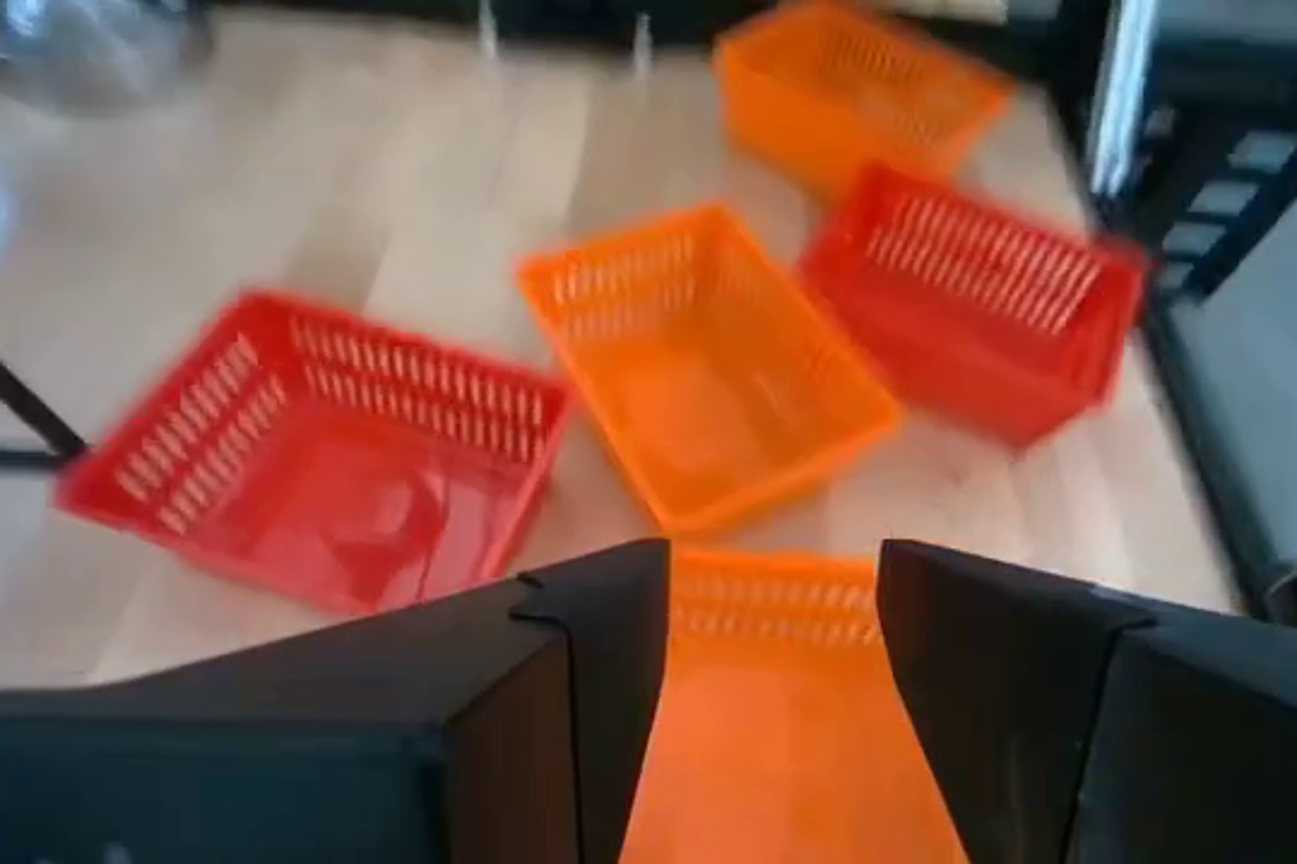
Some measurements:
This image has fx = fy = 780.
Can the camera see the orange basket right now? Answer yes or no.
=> yes
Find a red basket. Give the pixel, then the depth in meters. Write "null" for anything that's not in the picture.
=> x=978, y=287, 0.443 m
